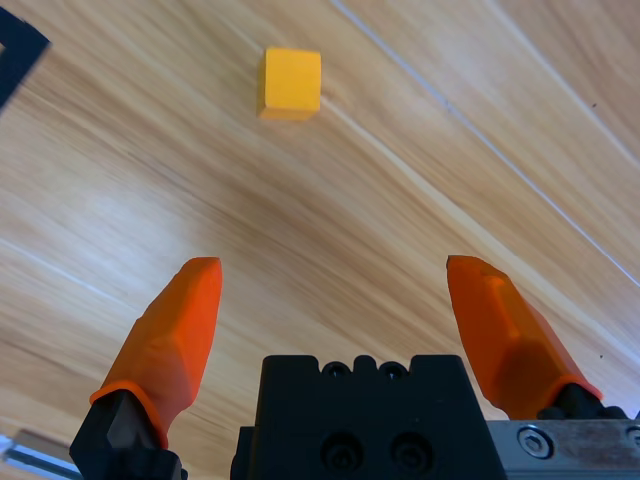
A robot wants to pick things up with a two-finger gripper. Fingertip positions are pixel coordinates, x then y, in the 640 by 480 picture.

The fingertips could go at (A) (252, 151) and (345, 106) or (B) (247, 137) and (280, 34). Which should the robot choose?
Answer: B

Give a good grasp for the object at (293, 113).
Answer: [[245, 86], [323, 95]]

